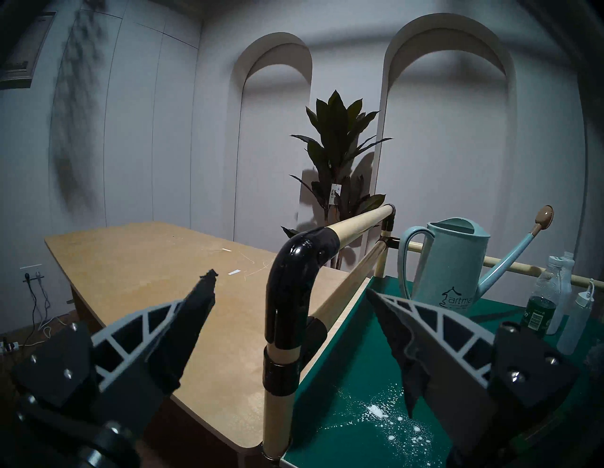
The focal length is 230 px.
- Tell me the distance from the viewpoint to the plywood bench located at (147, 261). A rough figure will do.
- 2 feet
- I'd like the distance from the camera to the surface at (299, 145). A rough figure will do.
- 6 feet
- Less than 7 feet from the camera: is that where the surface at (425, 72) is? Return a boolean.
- True
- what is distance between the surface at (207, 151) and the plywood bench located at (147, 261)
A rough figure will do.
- 5 feet
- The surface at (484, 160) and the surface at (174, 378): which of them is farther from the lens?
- The surface at (484, 160)
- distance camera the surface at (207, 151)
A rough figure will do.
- 7 feet
